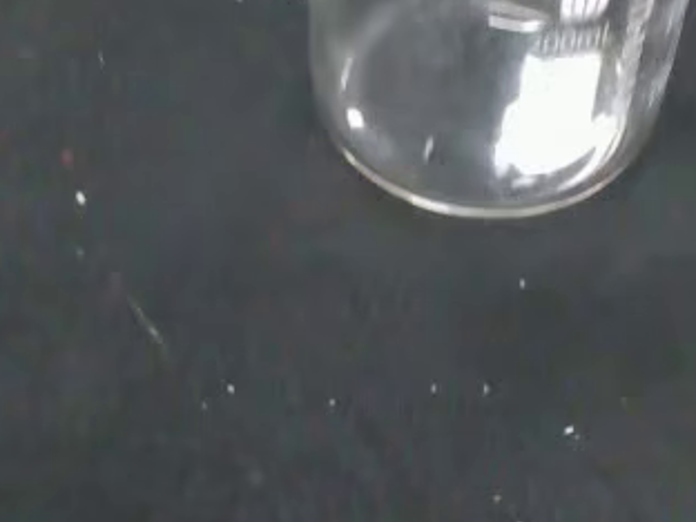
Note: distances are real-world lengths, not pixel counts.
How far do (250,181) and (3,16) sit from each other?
0.201 feet

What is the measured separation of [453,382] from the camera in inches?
8.25

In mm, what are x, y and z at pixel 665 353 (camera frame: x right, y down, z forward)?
(50, 15, 212)

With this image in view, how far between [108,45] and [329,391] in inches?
3.29

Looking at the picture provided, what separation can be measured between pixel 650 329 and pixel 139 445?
81 mm

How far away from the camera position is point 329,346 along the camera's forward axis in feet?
0.70

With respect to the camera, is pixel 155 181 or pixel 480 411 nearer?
pixel 480 411

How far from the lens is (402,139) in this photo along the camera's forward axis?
0.728 ft

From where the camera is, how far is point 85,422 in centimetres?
20.6

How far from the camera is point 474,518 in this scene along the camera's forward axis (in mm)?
196

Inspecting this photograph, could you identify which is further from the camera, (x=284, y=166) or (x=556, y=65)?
(x=284, y=166)

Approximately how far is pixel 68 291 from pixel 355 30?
62mm

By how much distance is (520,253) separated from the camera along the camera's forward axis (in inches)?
8.81

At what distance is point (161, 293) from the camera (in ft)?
0.72

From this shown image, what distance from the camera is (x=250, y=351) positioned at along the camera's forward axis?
0.21 m

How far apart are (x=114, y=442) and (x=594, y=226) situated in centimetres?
8.6

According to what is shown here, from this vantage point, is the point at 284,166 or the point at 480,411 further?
the point at 284,166

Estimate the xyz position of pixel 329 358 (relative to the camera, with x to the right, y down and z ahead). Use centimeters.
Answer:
(-0.3, 1.5, 21.2)

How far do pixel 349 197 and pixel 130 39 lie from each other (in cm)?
5.4

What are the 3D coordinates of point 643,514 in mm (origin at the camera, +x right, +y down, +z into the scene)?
(43, 37, 196)

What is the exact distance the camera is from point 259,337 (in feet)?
0.70
